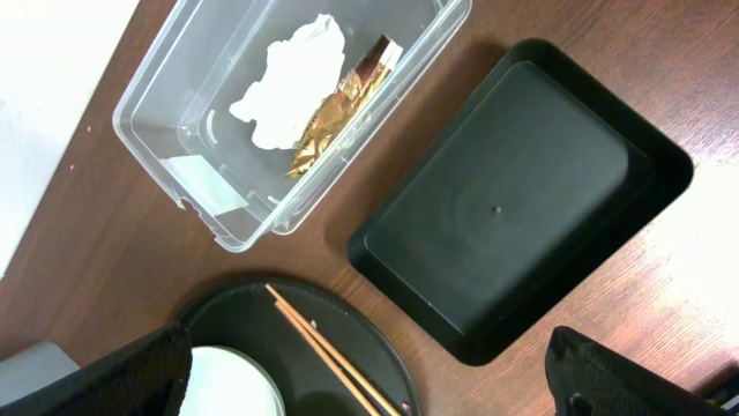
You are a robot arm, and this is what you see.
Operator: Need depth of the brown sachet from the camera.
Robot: 0.373m
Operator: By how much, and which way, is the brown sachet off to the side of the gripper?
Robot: left by 0.026m
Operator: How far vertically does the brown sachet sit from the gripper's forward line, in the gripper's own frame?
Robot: up by 0.008m
